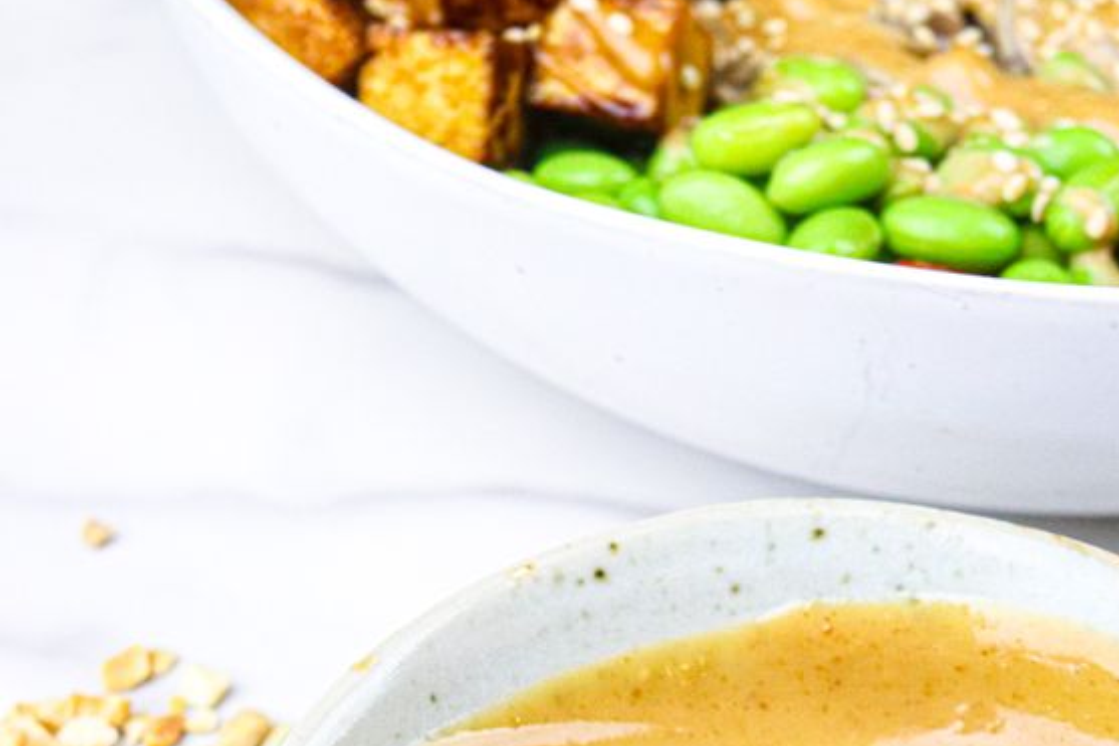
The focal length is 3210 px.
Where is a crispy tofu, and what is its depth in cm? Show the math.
Location: (621, 61)
Endpoints: (535, 57), (710, 63)
Size in the image = sqrt((710 - 535)^2 + (63 - 57)^2) = 175 px
True size: about 2.1 cm
Depth = focal length * true size / size in the image = 3210 * 2.1 / 175 = 38.5 cm
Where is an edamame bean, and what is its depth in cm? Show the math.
Location: (951, 232)
Endpoints: (884, 222), (1019, 244)
Size in the image = sqrt((1019 - 884)^2 + (244 - 222)^2) = 137 px
True size: about 1.5 cm
Depth = focal length * true size / size in the image = 3210 * 1.5 / 137 = 35.1 cm
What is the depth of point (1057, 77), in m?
0.40
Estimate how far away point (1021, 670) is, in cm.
31.8
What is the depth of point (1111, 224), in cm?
37.0
